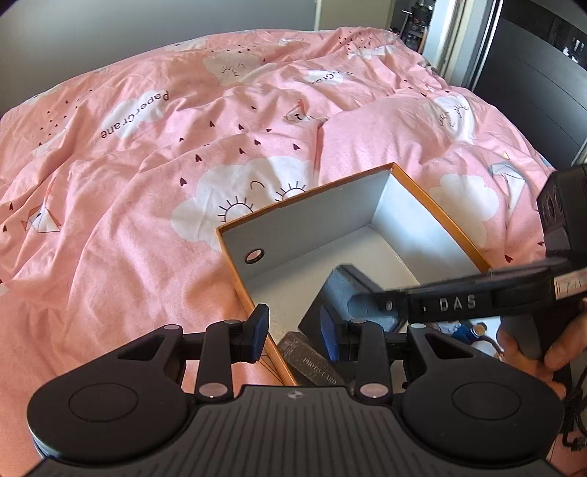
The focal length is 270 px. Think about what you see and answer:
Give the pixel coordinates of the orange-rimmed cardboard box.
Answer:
(439, 204)

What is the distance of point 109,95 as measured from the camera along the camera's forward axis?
45.2 cm

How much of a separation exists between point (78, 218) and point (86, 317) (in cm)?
16.3

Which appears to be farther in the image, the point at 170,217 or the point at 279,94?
the point at 279,94

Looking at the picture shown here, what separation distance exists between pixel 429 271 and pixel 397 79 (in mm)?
674

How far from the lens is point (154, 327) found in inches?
10.29

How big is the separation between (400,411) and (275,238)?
0.248m

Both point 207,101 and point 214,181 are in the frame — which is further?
point 207,101

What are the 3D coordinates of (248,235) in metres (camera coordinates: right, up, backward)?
(-0.044, 0.010, -0.263)

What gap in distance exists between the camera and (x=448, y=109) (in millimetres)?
543

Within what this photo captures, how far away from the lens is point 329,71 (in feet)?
2.269

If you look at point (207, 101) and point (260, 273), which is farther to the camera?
point (207, 101)

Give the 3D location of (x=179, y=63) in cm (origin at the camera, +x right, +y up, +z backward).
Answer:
(-29.1, 46.1, -53.5)

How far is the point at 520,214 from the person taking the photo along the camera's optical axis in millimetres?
306

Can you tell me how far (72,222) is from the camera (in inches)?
12.07

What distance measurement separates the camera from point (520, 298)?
0.314 ft

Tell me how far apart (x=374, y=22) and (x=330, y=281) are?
2479mm

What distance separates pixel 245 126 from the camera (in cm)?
48.9
